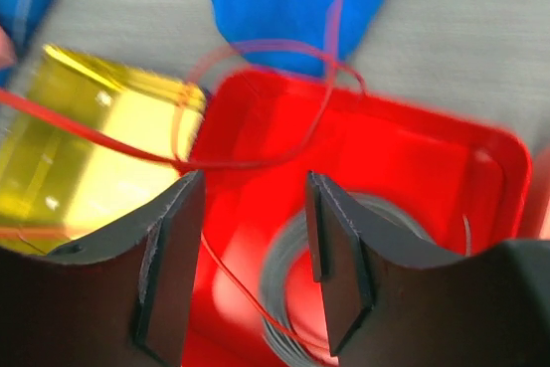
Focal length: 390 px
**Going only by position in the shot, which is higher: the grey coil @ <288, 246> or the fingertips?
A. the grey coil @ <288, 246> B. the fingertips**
B

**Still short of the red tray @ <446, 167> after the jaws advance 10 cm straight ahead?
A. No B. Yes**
A

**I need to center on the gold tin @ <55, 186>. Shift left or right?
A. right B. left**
B

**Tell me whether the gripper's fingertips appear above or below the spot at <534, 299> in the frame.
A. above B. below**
A

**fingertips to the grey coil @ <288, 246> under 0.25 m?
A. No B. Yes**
B

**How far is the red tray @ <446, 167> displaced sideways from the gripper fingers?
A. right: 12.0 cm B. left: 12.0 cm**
A

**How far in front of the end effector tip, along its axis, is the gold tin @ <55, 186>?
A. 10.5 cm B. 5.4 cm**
A

